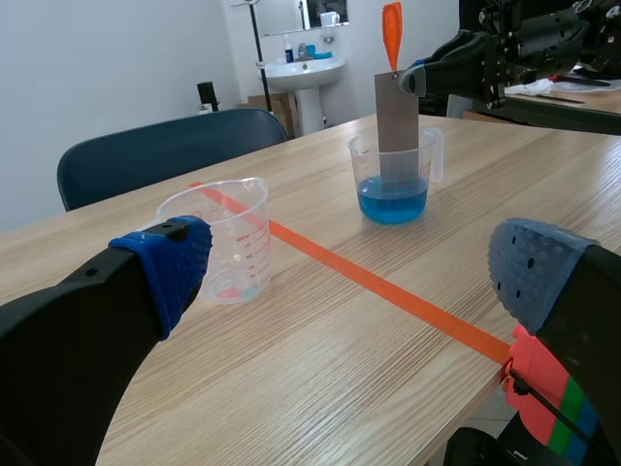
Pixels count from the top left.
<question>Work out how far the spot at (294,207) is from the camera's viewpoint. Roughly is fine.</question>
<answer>50 cm</answer>
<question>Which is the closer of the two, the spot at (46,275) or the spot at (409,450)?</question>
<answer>the spot at (409,450)</answer>
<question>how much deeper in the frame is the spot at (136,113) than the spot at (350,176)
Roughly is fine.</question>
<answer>148 cm</answer>
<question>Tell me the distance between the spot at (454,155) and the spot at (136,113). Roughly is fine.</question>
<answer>196 cm</answer>
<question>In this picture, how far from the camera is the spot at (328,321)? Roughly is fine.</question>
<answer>30 cm</answer>
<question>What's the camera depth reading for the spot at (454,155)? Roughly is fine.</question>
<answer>60 cm</answer>
